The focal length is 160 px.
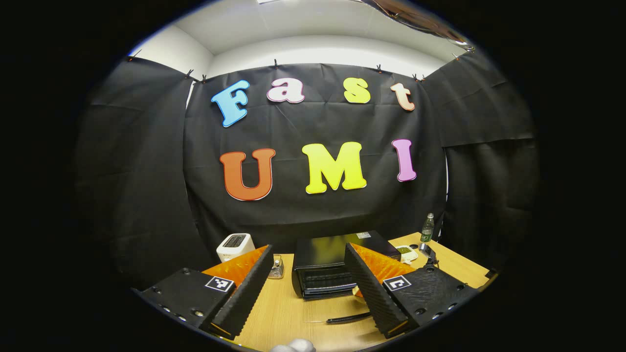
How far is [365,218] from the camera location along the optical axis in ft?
2.57

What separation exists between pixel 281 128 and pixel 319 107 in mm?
243

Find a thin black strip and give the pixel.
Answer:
(349, 319)

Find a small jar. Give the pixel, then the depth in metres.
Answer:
[277, 267], 0.518 metres

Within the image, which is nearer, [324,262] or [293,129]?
[324,262]

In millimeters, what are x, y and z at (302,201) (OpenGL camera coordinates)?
(-41, -118, -759)

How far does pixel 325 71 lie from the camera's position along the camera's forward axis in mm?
756

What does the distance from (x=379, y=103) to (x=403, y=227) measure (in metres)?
0.89

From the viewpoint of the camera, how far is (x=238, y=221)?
72.8cm

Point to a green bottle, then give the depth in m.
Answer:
[428,228], 0.509 m

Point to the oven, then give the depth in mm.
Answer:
(337, 254), 408 mm

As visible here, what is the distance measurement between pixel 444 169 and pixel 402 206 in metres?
0.49

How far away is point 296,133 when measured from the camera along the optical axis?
0.77m

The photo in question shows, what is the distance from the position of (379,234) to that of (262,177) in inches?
23.49

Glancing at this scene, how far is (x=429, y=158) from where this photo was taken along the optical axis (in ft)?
2.65

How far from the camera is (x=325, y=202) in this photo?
767 mm

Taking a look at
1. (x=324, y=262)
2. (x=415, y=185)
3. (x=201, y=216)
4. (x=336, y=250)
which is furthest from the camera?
(x=415, y=185)

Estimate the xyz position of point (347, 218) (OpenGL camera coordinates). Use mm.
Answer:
(193, -229, -773)

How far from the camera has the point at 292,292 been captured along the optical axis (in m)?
0.41

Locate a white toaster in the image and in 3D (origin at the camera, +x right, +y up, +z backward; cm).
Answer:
[235, 245], at (-29.5, -29.1, -50.8)

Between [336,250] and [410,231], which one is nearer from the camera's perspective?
[336,250]

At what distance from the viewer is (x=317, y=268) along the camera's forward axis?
0.35 m
